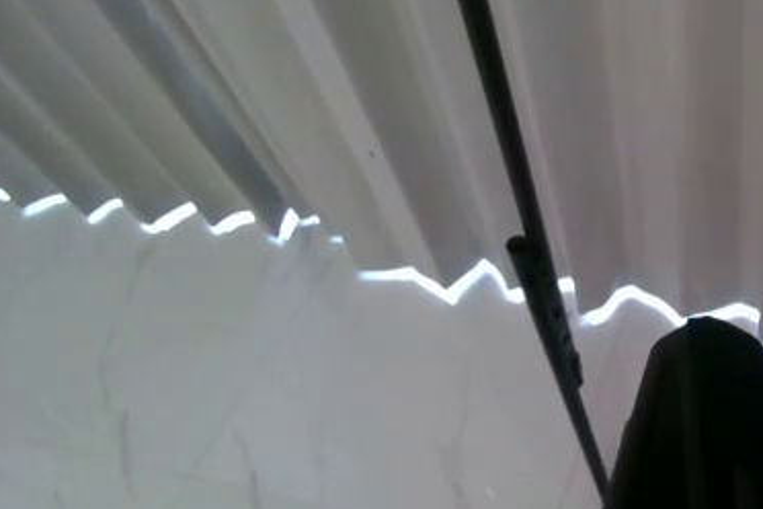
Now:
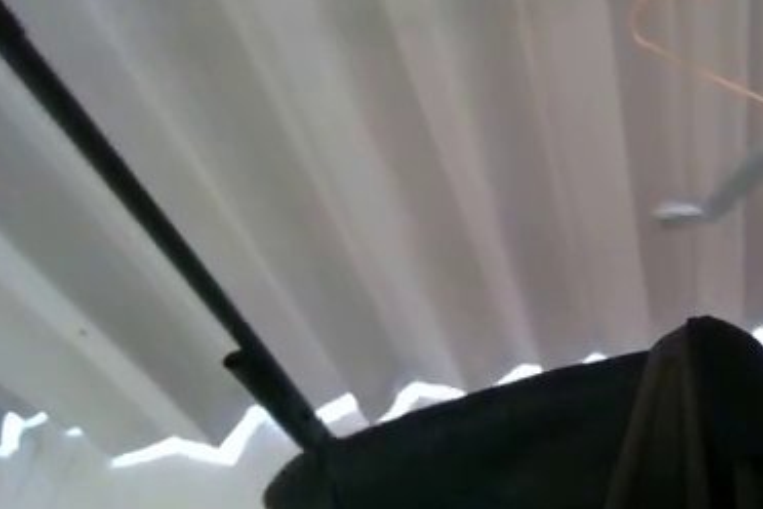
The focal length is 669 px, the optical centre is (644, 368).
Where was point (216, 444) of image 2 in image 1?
[445, 284]
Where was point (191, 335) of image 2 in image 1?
[454, 183]
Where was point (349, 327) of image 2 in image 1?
[594, 217]
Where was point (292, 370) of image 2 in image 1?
hidden
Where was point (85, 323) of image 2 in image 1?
[374, 147]
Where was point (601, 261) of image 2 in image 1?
out of view
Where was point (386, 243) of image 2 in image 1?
[659, 145]
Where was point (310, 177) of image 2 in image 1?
[611, 59]
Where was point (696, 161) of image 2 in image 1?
out of view
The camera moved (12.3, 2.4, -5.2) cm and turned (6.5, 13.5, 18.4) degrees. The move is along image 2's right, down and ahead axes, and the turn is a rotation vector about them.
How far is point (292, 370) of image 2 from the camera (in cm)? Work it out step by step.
Match in image 1: hidden, so can't triangulate
Estimated depth ~ 139.6 cm
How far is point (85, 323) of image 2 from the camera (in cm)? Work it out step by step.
Match in image 1: (374, 147)
Lens distortion: too large to triangulate
Estimated depth ~ 117.9 cm
